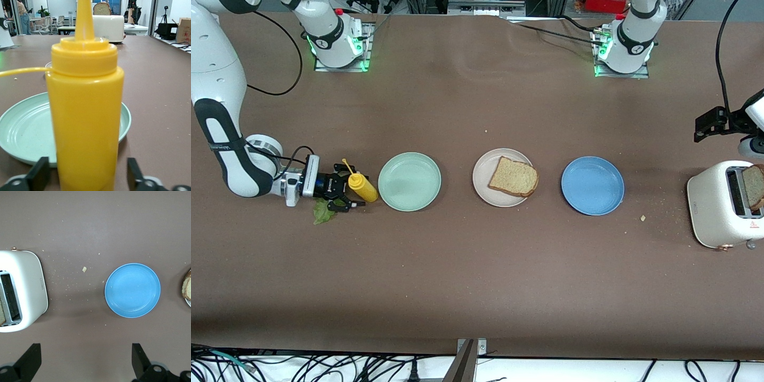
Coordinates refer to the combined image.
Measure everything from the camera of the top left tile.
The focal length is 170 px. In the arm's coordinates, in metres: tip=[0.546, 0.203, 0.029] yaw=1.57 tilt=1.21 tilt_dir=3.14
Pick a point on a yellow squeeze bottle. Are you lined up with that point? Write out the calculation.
Yellow squeeze bottle: at (85, 127)
Where the gripper would land if lowered straight down: (90, 189)
Offset right in the picture ≈ 0.002 m
Offset up in the picture ≈ -0.043 m (measured parallel to the ground, though from here the point appears above the landing spot)
Picture right, in the arm's axes = (cos(yaw), sin(yaw)) = (cos(1.57), sin(1.57)) = (0.001, 1.000)
Picture up, in the arm's axes = (-sin(yaw), cos(yaw)) = (-1.000, 0.001)
Move = offset right × picture right + offset up × picture up = 0.002 × (0.001, 1.000) + (-0.043) × (-1.000, 0.001) = (0.043, 0.002) m
Goal = tip + move = (0.546, 0.203) + (0.043, 0.002) = (0.589, 0.205) m
Length of the move = √(0.043² + 0.002²) = 0.043 m
Lined up (within 0.02 m)? 0.043 ≥ 0.02, so no
